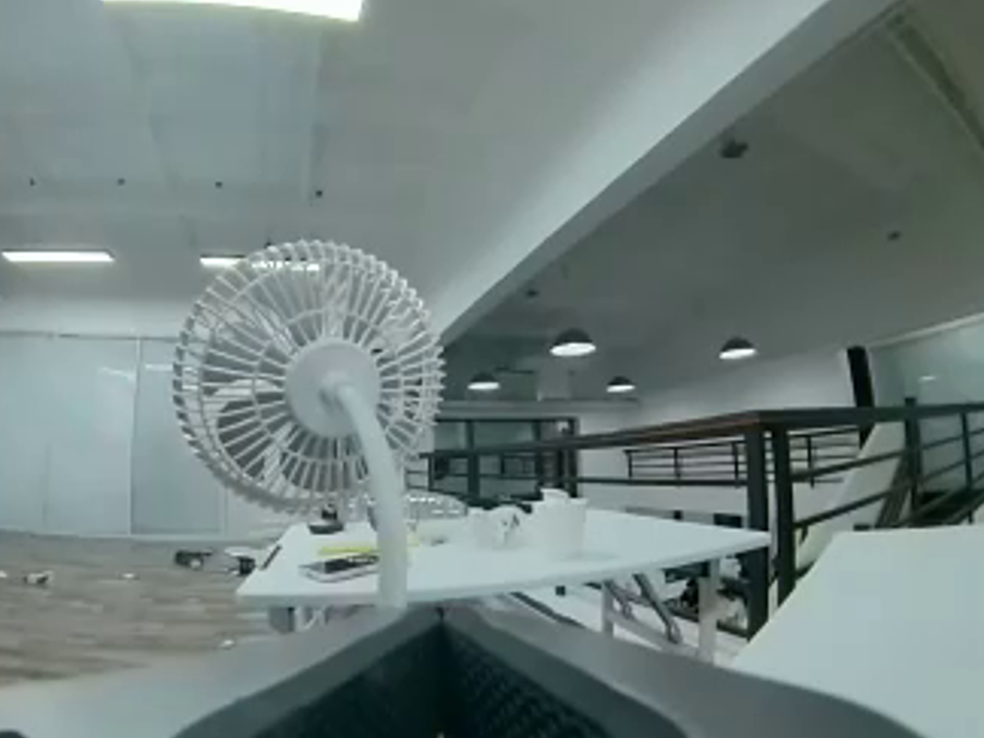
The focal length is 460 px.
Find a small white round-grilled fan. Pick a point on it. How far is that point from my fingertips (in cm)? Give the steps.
Where the fingertips would meet: at (412, 583), depth ≈ 10.7 cm
Small white round-grilled fan: at (305, 362), depth ≈ 21.0 cm
Ahead = object depth − fingertip depth = 21.0 − 10.7 = 10.3 cm
Right of the fingertips ≈ -5.7 cm
Down from the fingertips ≈ -5.6 cm
Distance = √(ahead² + right² + down²) = √(10.3² + (-5.7)² + (-5.6)²) = 13.0 cm
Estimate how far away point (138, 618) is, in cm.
200.6
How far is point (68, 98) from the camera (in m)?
2.651
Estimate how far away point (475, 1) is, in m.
2.304
